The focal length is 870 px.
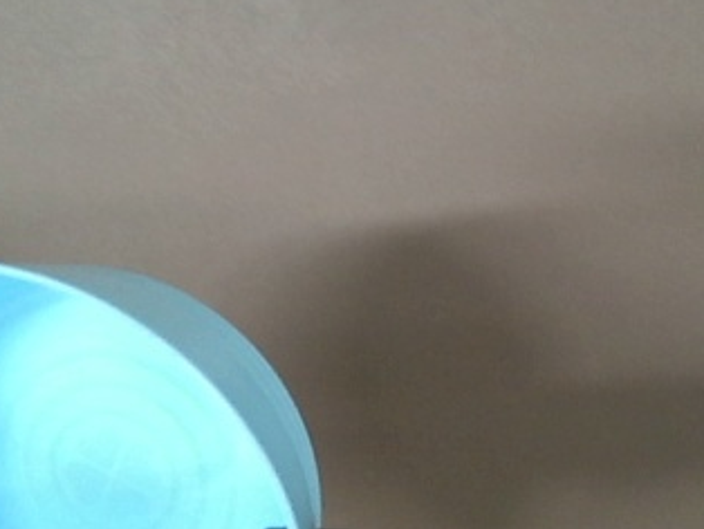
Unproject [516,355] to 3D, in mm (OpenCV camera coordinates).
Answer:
(52, 29, 275)

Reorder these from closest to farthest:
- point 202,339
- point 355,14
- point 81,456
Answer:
point 202,339, point 81,456, point 355,14

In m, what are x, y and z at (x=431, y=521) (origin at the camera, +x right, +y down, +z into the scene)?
(0.027, 0.088, 0.297)

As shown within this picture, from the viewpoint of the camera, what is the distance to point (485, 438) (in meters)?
0.285

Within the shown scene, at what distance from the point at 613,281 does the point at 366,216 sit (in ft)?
0.259

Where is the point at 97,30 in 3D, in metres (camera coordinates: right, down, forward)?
(-0.085, -0.078, 0.290)

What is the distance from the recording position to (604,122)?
0.251 metres

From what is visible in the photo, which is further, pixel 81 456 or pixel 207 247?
pixel 207 247

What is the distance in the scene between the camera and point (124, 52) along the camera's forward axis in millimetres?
290

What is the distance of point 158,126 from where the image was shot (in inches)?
11.49

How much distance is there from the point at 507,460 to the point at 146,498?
133 millimetres

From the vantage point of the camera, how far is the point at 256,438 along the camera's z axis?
0.472 feet

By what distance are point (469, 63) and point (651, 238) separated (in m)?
0.075

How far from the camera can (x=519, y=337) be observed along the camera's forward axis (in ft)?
0.897

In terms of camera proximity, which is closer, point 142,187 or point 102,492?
point 102,492

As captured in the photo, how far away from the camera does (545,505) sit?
0.931ft

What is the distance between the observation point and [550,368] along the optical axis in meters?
0.273

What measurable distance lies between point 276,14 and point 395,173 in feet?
0.204

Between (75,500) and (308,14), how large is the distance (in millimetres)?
157

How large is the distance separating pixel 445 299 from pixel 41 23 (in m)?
0.165

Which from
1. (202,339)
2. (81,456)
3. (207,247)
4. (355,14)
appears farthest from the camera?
(207,247)

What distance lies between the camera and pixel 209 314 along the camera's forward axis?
17.3 cm
